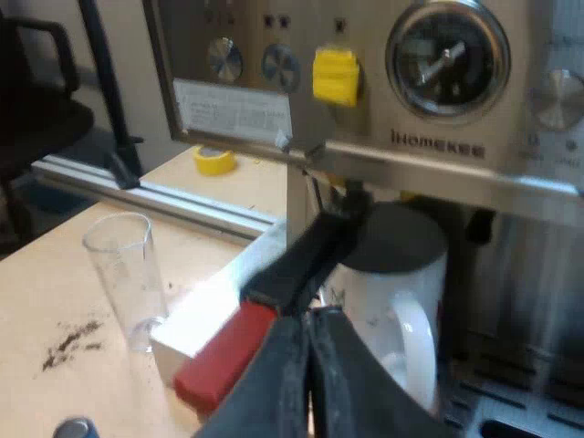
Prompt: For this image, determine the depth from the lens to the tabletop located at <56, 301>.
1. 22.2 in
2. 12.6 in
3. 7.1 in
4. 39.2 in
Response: 1

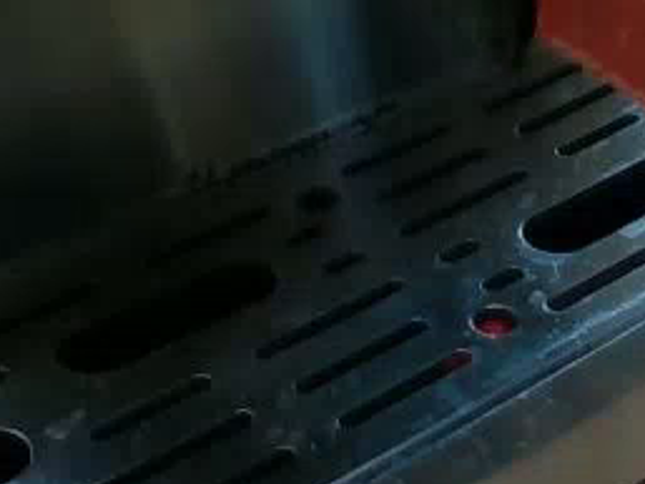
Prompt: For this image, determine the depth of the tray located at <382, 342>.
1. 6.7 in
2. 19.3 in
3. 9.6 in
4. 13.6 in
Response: 4

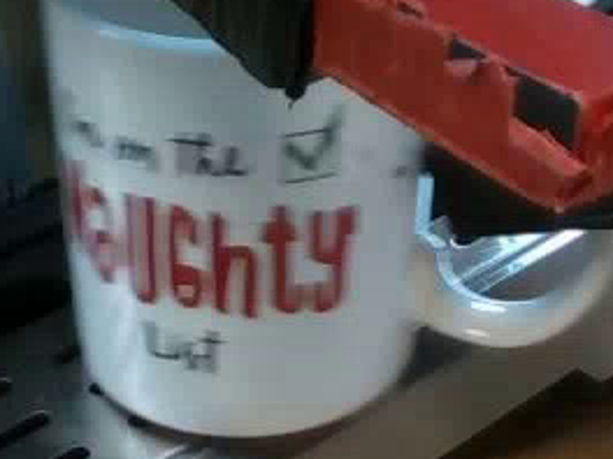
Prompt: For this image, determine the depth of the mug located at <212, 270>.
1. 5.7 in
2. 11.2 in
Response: 2

